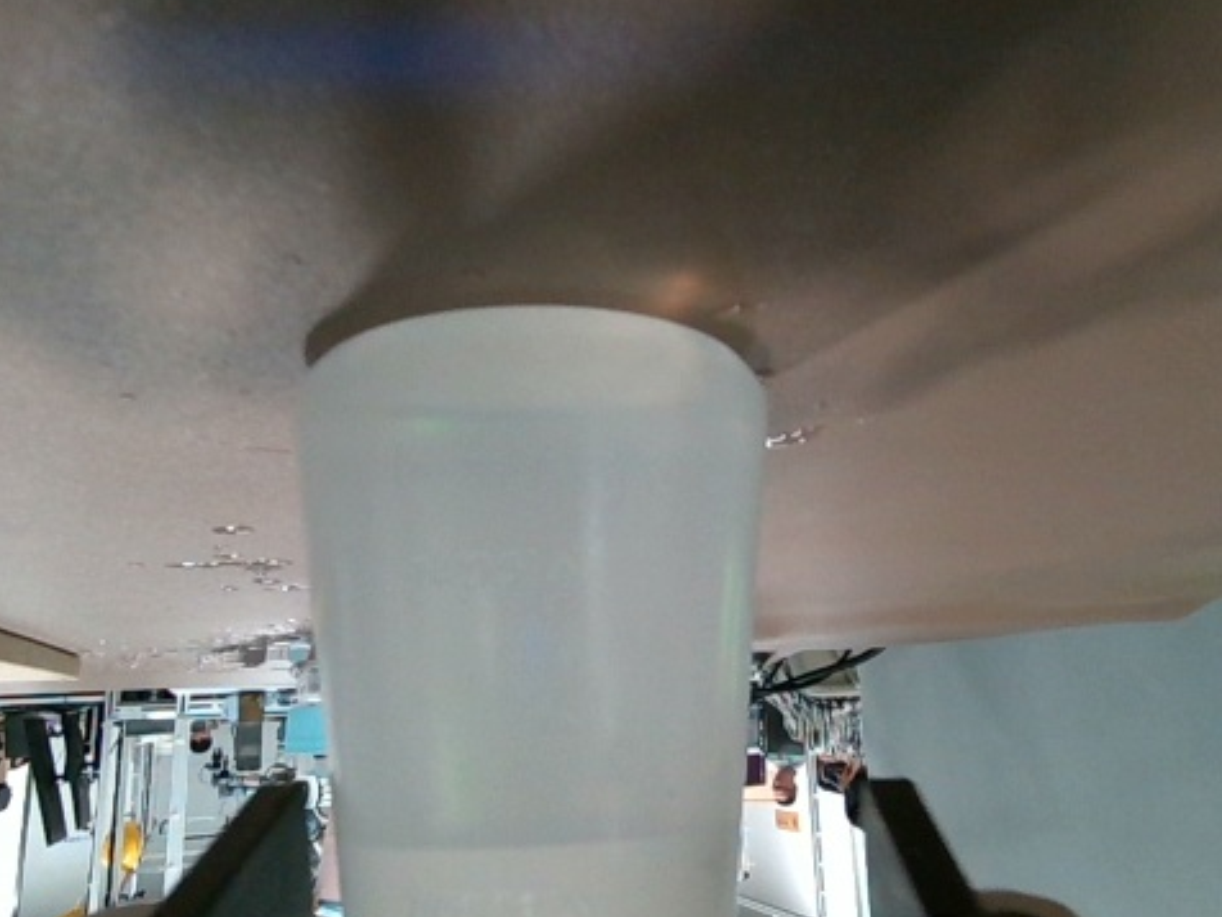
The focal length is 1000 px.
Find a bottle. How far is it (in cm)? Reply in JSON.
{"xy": [535, 638], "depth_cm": 12.1}
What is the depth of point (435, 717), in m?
0.12
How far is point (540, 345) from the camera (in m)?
0.12
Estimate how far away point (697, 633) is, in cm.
13.0
